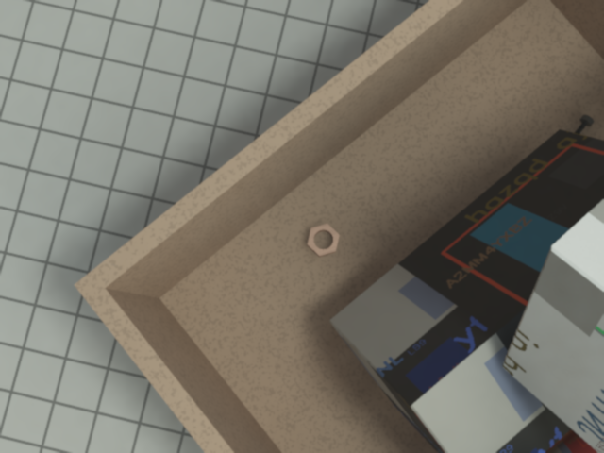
The nut at (323, 229) and the spot at pixel (359, 84): which of them is farther from the lens?
Answer: The nut at (323, 229)
What distance is the spot at pixel (499, 416) from the camera at?
Answer: About 32.6 cm
Estimate depth: the spot at pixel (179, 276).
Answer: About 42.4 cm
If I'm looking through this camera, how far away is the spot at pixel (514, 415)?
Answer: About 32.8 cm
quick q: the spot at pixel (308, 188) under 20 cm from the cam?
Answer: Nope
More than 34 cm between the camera and the spot at pixel (554, 94)?
Answer: Yep
What's the range from the camera to the spot at pixel (473, 392)?
Answer: About 31.7 cm
Let me check the distance from the nut at (323, 229) to the spot at pixel (473, 392).
Answer: About 14.5 cm
